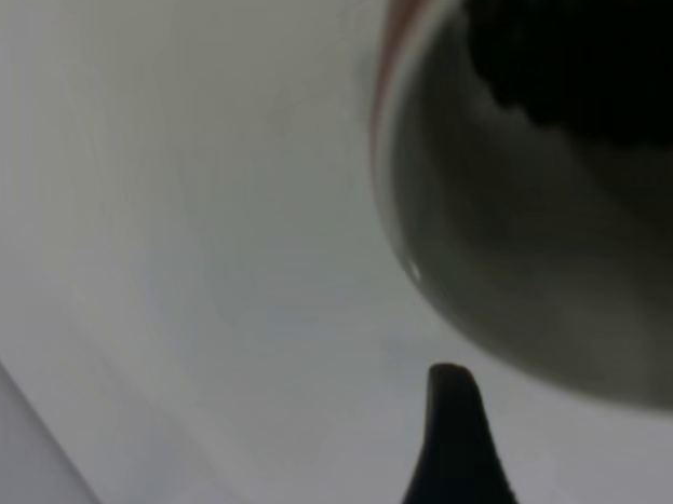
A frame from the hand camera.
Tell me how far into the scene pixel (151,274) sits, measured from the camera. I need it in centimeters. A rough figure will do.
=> roughly 26 centimeters
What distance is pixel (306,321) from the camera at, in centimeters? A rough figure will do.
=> roughly 26 centimeters
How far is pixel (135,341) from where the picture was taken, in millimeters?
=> roughly 300 millimeters
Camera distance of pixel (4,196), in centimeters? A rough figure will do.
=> roughly 26 centimeters
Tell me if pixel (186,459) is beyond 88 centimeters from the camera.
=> no
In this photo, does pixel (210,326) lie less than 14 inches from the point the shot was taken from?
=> yes
